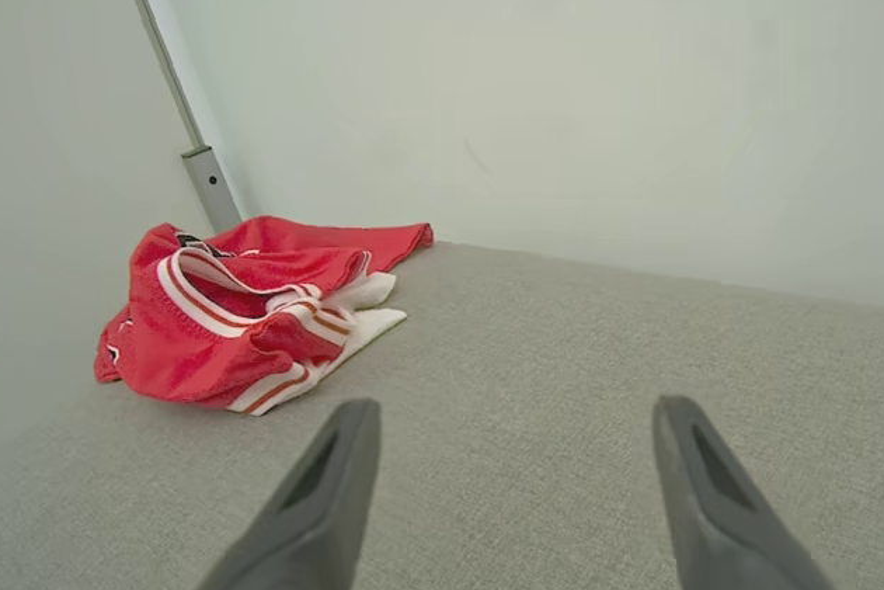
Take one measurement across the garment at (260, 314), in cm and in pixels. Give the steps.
Physical span ~ 16.1 cm
Endpoints: (123, 308), (399, 321)
Span in pixels = sqrt((399 - 123)**2 + (321 - 308)**2) = 276 px
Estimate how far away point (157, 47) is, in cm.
91.8
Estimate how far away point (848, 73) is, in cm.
47.2
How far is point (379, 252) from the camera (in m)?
0.553
